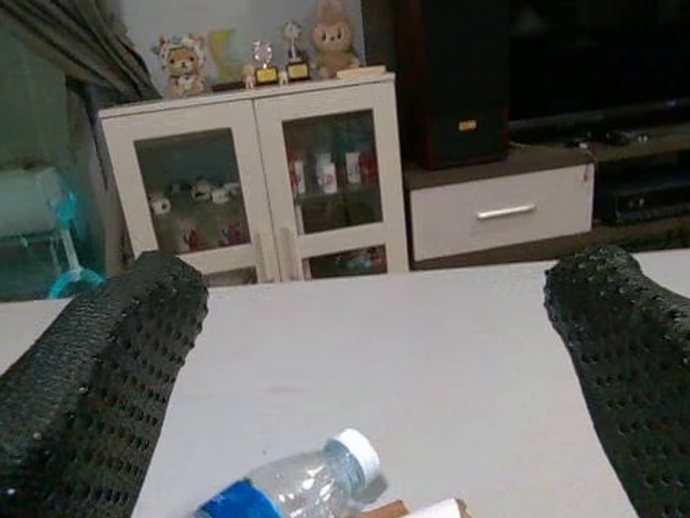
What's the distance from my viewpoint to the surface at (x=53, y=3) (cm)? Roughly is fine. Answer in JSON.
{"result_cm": 125}
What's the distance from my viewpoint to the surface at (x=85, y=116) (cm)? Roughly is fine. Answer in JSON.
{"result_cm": 142}
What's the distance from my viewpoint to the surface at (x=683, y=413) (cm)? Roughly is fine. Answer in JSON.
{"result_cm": 7}
